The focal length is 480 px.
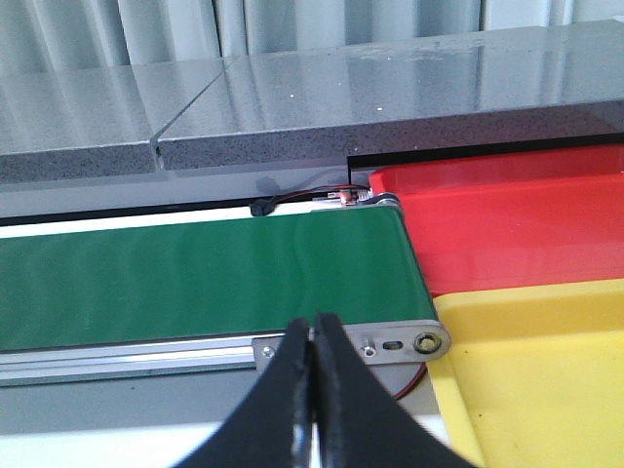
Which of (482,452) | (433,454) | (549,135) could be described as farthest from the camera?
(549,135)

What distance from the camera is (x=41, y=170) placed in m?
0.573

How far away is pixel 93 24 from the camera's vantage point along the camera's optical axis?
1.124 metres

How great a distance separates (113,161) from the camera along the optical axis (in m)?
0.566

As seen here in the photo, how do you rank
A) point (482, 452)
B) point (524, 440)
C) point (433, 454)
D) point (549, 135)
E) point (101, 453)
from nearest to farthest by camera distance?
1. point (433, 454)
2. point (482, 452)
3. point (524, 440)
4. point (101, 453)
5. point (549, 135)

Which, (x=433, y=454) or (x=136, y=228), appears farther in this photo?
(x=136, y=228)

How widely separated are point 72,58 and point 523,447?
1260 mm

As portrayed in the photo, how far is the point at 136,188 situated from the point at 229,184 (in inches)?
4.58

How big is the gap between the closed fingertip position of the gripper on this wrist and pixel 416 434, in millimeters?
51

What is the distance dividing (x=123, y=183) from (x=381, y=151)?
32.1 cm

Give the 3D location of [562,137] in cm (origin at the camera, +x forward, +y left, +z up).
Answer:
(56.5, -29.5, 9.9)

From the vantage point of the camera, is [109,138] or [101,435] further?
[109,138]

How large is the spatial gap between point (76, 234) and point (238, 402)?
0.214 m

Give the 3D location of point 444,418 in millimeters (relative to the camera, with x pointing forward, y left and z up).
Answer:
(271, -76, -110)

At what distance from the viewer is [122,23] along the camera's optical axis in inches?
44.78

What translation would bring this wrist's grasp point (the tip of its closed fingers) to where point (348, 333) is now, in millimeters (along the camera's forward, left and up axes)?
(163, -20, -33)

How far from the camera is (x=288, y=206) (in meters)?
0.593

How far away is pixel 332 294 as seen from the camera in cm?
31.2

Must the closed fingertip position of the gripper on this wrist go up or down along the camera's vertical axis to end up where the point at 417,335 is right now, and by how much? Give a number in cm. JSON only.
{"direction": "down", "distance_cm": 3.4}

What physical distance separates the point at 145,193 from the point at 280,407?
0.574 m

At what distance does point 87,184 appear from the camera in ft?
1.977

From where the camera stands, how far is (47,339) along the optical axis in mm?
300

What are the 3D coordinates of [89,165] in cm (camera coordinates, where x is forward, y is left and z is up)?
(56.8, 25.8, 6.7)

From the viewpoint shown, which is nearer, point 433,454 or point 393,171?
point 433,454

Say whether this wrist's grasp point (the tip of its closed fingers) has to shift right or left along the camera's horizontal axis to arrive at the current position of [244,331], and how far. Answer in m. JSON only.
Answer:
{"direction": "left", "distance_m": 0.042}

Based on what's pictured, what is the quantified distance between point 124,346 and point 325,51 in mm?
879

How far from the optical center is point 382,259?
0.341 metres
